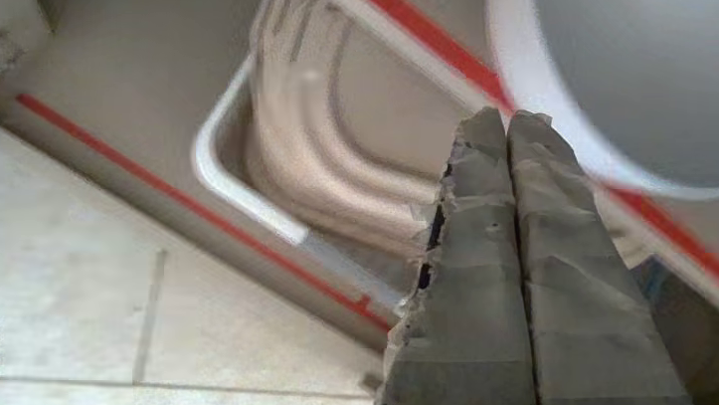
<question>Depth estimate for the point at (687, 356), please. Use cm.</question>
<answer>Roughly 51.9 centimetres</answer>
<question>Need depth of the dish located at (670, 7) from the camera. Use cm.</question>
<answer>Roughly 21.7 centimetres</answer>
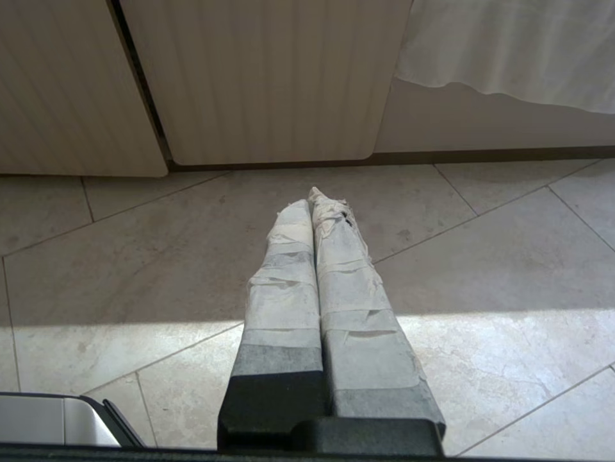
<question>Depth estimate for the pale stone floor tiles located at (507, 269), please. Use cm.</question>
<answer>Roughly 81.6 centimetres</answer>
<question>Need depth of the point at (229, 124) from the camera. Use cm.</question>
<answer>Roughly 77.4 centimetres</answer>
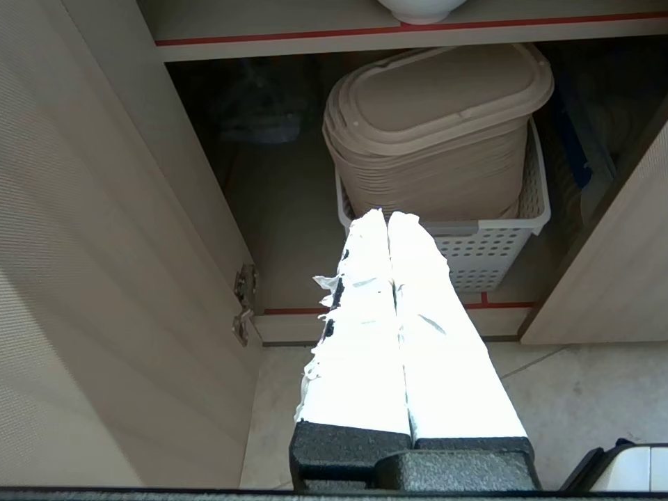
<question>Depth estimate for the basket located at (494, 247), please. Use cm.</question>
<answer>Roughly 59.0 centimetres</answer>
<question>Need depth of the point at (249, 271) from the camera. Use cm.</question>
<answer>Roughly 65.0 centimetres</answer>
